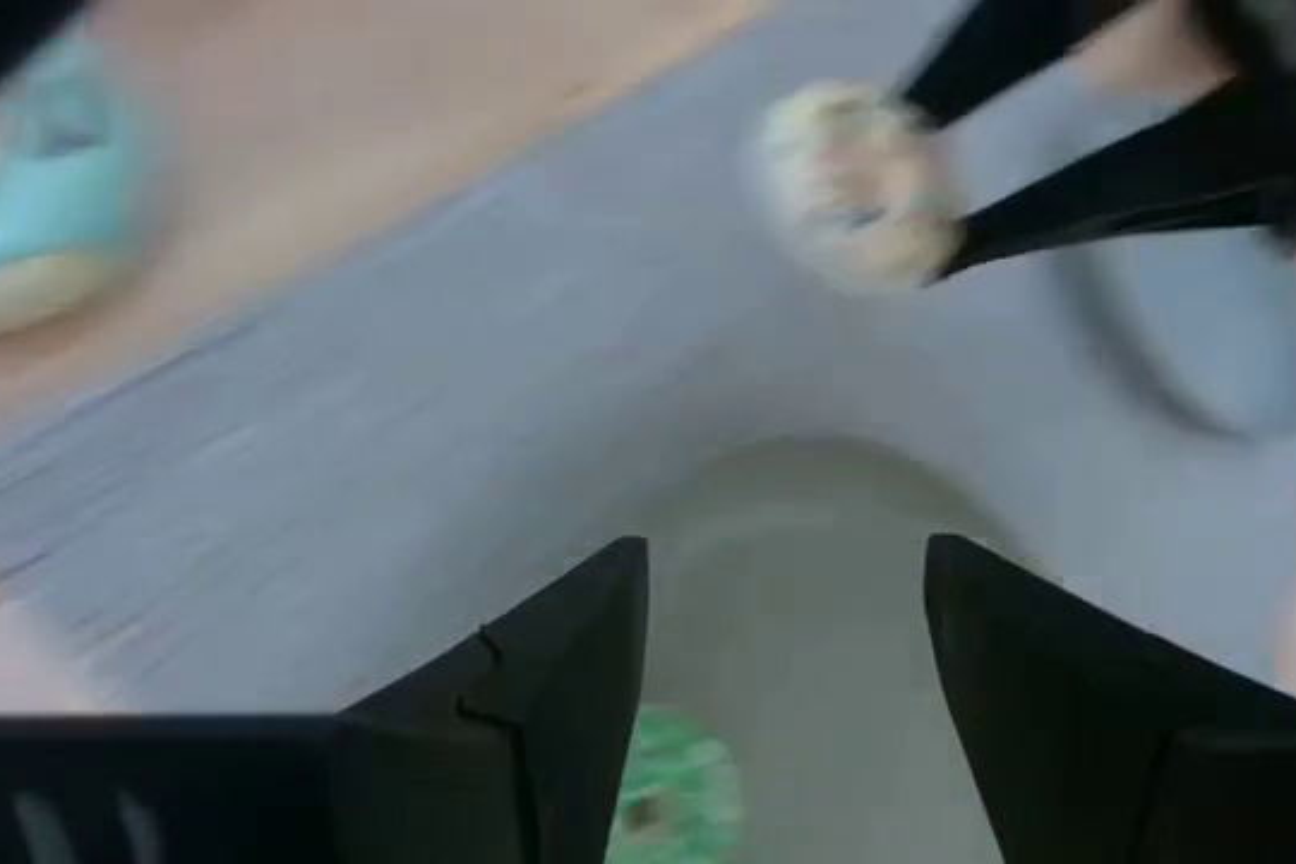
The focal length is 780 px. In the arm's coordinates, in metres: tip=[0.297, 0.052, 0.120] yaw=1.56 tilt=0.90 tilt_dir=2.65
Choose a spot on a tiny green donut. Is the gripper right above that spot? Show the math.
Tiny green donut: at (678, 800)
Spot straight below the gripper: (532, 674)
Error right in the image ≈ 0.033 m
Error up in the image ≈ -0.031 m
Image right, in the arm's axes = (cos(yaw), sin(yaw)) = (cos(1.56), sin(1.56)) = (0.011, 1.000)
Image up, in the arm's axes = (-sin(yaw), cos(yaw)) = (-1.000, 0.011)
Move = error right × image right + error up × image up = 0.033 × (0.011, 1.000) + (-0.031) × (-1.000, 0.011) = (0.031, 0.033) m
New position = tip + move = (0.297, 0.052) + (0.031, 0.033) = (0.328, 0.085) m
Distance to move = √(0.031² + 0.033²) = 0.045 m
Lined up (within 0.02 m)? 0.045 ≥ 0.02, so no
